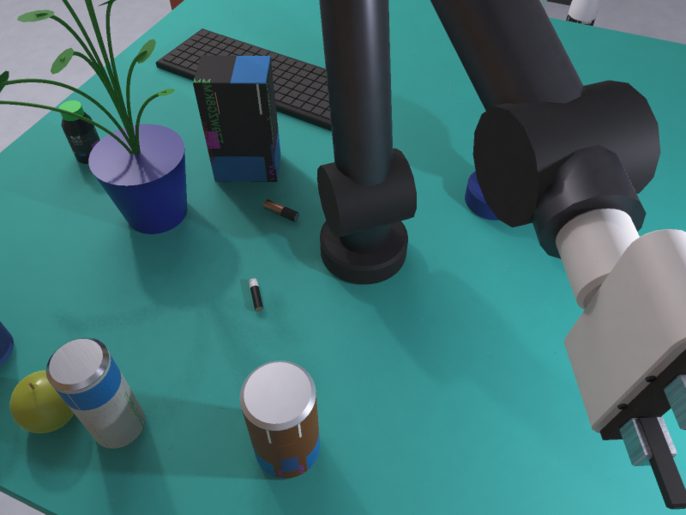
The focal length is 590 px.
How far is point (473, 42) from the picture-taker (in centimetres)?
40.5

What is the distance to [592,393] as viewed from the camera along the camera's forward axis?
347 mm

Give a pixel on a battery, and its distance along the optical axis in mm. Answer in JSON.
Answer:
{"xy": [255, 294], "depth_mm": 714}

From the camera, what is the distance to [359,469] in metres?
0.59

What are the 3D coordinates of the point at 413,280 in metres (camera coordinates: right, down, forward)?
(0.089, 0.028, 0.741)

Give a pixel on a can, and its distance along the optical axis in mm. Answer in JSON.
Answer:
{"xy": [281, 418], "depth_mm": 494}

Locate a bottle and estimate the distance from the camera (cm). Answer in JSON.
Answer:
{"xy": [79, 131], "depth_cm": 83.7}

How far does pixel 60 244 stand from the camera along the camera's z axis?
77.9cm

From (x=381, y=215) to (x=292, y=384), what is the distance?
0.23 metres

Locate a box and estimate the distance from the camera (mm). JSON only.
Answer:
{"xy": [238, 117], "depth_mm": 768}

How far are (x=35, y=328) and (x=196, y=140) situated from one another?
0.37 metres

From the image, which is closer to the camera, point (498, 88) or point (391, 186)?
point (498, 88)

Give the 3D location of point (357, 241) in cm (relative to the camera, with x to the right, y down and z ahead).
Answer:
(1.7, -1.9, 70.8)

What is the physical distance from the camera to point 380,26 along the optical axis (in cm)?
55.2

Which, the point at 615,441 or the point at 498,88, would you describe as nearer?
the point at 498,88

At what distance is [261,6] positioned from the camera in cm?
118.2

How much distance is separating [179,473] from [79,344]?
16.6 centimetres

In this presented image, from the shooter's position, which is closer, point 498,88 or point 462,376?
point 498,88

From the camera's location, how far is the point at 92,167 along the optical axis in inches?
28.30

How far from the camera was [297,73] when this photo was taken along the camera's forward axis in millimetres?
1007

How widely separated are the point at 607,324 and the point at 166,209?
0.58m
